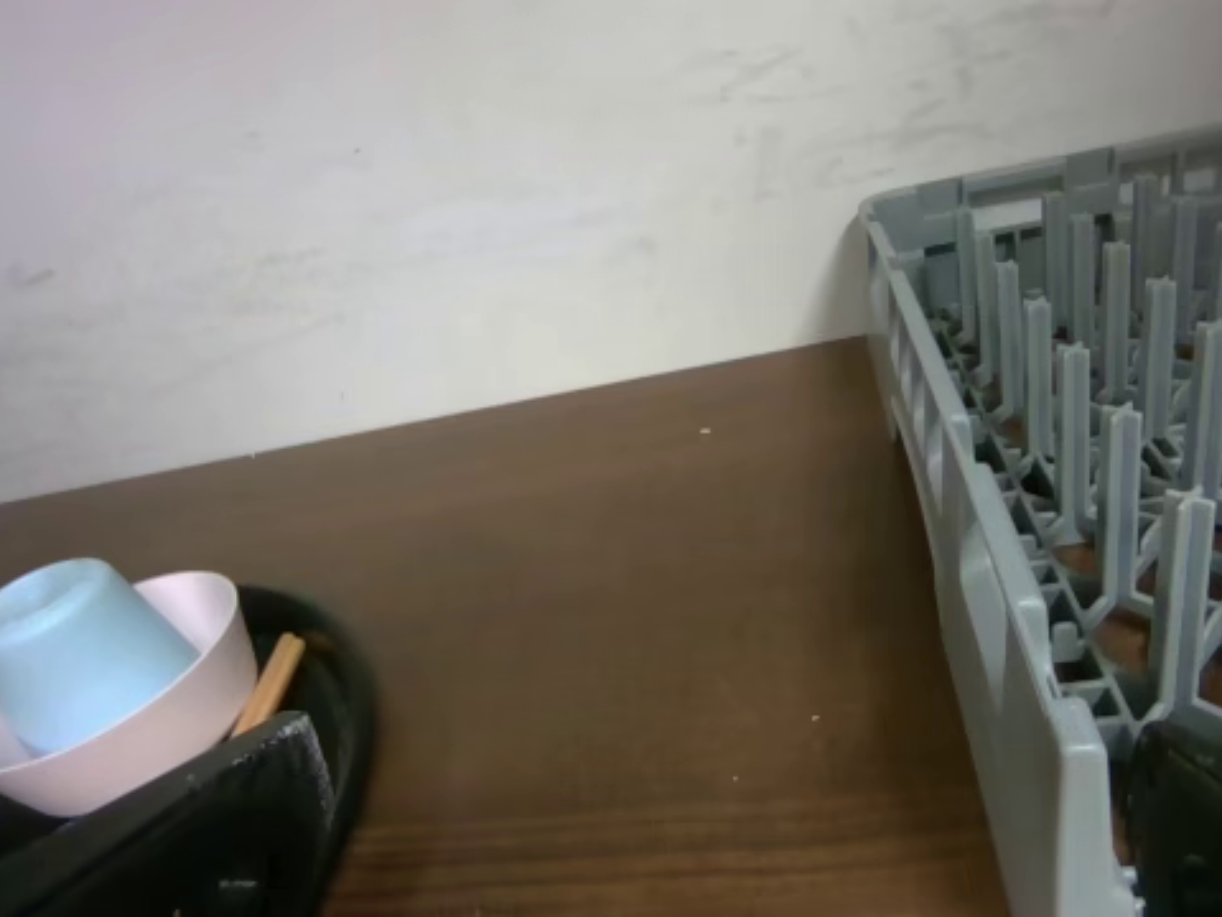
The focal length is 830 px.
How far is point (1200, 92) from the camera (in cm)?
52.4
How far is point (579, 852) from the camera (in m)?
0.28
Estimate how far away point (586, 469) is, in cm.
52.6
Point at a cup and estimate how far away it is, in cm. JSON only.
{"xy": [72, 650], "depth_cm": 32.0}
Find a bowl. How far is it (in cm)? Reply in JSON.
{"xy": [77, 778], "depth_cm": 31.4}
